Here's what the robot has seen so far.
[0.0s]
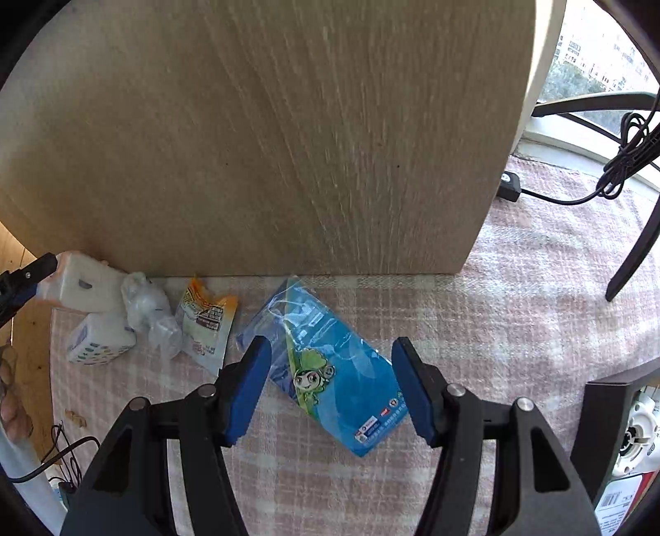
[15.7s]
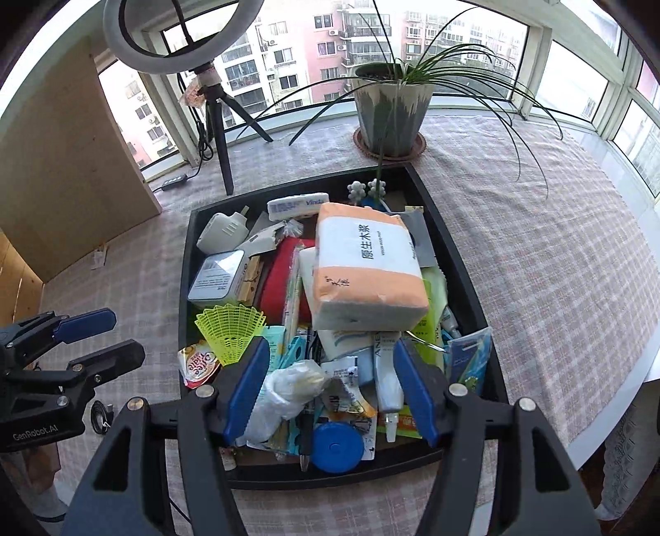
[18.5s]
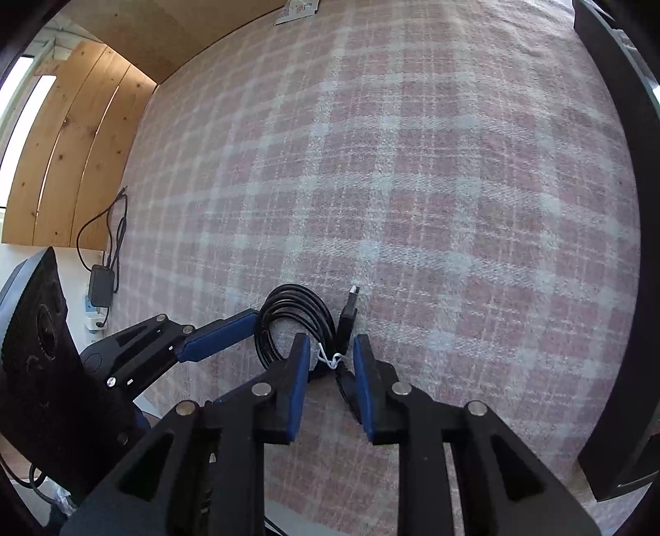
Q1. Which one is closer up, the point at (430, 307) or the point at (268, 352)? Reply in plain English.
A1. Going with the point at (430, 307).

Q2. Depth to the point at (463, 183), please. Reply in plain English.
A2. 10.8 centimeters from the camera.

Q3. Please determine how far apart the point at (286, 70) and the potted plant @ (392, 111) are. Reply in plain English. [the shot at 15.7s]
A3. Around 26.4 centimeters.

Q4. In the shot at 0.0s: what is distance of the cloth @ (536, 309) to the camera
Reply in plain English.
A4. 12.5 centimeters.

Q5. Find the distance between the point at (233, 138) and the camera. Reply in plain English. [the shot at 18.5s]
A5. The point at (233, 138) sits about 18.3 centimeters away.

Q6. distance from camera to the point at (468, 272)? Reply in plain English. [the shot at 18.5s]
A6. It's about 10.7 centimeters away.

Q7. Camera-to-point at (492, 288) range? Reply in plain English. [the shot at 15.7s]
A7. Maybe 27.9 centimeters.

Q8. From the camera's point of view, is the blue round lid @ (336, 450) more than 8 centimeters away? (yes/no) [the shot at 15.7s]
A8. yes

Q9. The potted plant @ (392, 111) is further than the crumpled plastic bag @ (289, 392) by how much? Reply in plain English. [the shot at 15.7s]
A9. It's 13.1 centimeters farther away.

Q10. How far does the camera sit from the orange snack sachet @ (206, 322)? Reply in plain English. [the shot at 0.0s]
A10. I'd say 15.5 centimeters.

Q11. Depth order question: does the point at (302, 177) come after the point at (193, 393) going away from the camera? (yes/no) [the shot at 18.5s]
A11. no

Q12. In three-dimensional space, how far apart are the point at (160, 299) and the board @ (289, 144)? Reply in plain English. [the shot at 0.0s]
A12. Around 13.5 centimeters, point to point.

